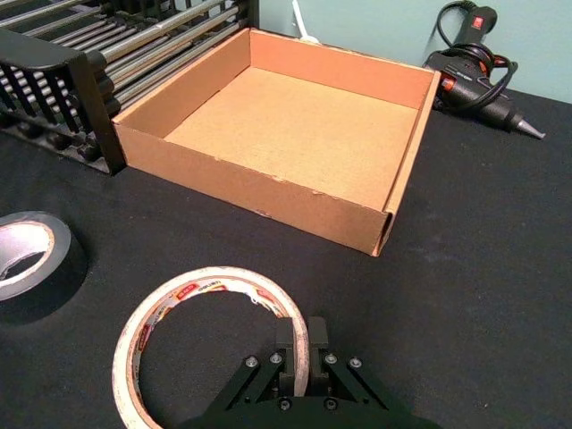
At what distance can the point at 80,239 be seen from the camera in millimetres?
221

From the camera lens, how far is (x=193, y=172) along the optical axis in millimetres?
240

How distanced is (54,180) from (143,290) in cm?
12.7

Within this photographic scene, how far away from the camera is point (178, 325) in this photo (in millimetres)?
185

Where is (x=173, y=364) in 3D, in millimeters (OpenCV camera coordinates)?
(-56, 71, 172)

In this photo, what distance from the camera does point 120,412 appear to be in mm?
157

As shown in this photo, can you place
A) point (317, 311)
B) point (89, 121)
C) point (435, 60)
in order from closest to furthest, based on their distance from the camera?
point (317, 311), point (89, 121), point (435, 60)

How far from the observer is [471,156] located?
11.59 inches

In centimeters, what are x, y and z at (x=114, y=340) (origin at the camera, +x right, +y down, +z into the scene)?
(-8.8, 6.2, 17.8)

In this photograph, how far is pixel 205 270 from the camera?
19.5 cm

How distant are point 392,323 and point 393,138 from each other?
0.175 metres

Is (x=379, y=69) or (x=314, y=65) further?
(x=314, y=65)

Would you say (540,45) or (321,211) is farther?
(540,45)

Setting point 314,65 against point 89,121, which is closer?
point 89,121

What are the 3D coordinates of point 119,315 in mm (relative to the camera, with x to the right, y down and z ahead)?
(-90, 51, 187)

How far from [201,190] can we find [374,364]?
16.0cm

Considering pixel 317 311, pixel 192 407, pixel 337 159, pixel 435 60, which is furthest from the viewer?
pixel 435 60

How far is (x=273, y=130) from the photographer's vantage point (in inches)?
12.10

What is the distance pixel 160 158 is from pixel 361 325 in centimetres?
17.2

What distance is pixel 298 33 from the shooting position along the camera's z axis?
458 mm

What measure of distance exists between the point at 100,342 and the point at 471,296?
8.03 inches

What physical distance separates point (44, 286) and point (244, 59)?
11.57 inches

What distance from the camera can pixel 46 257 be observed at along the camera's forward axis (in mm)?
179
